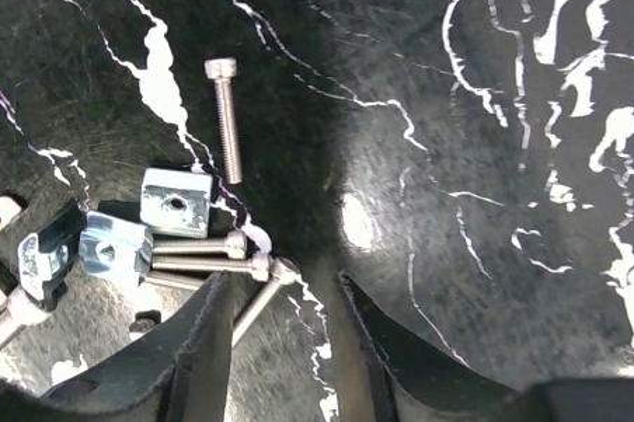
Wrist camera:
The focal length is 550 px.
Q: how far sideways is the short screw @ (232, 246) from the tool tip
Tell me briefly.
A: 1.4cm to the left, approximately.
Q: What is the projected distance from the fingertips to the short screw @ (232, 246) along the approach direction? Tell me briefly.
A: Looks like 1.6cm.
